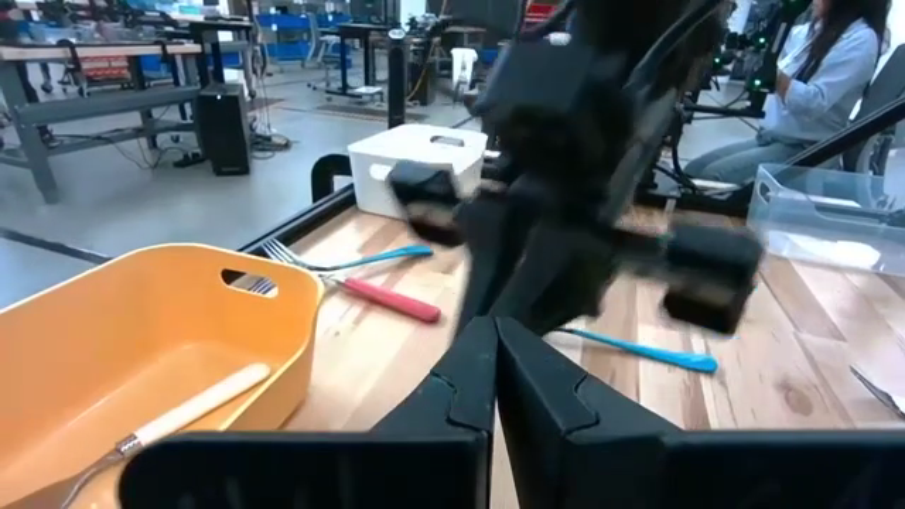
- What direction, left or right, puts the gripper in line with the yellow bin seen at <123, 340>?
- left
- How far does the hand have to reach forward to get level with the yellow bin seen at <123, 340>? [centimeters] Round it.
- roughly 16 centimeters
